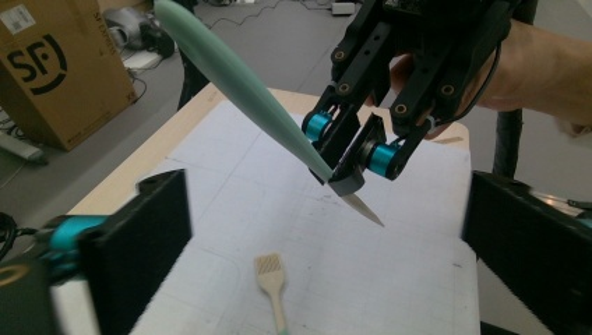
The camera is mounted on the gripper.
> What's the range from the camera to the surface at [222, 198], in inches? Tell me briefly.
18.3 in, roughly.
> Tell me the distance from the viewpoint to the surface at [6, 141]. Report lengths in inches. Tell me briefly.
The surface at [6, 141] sits about 57.5 in away.
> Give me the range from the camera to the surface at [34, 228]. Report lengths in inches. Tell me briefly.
Close to 46.8 in.
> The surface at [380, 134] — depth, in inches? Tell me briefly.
Depth: 6.0 in.
